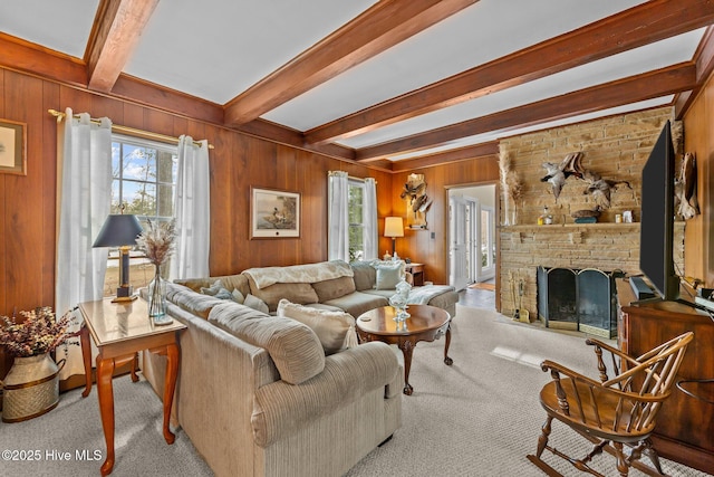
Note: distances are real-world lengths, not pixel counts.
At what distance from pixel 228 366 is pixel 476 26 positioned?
100 inches

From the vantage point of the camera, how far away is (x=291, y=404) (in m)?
1.31

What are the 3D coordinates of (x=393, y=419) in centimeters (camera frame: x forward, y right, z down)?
(193, 22, 112)

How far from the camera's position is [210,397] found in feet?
5.38

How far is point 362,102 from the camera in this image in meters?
3.41

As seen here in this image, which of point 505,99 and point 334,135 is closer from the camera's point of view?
point 505,99

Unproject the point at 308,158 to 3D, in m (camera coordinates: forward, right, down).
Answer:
(4.59, -0.71, -1.18)

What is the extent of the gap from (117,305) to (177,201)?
1196mm

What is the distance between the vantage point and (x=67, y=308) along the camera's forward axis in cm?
254

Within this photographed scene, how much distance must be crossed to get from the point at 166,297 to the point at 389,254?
4.32m

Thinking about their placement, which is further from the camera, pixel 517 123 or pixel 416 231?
pixel 416 231

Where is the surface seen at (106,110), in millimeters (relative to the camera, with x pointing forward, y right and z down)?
(2789, -2233, -1144)

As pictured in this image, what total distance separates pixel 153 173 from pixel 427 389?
130 inches

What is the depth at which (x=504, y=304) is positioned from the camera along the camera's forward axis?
4.76m

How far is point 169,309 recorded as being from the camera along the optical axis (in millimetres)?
2139

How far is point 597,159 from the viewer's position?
3.95 metres

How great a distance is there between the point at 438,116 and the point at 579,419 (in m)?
3.31

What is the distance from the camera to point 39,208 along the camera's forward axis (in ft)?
8.13

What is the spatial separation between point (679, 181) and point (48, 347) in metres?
5.62

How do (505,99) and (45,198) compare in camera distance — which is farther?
(505,99)

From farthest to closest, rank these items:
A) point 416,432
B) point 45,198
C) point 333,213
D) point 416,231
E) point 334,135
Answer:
point 416,231
point 333,213
point 334,135
point 45,198
point 416,432

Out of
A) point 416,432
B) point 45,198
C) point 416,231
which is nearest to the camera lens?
point 416,432

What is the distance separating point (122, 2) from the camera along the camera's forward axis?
66.3 inches
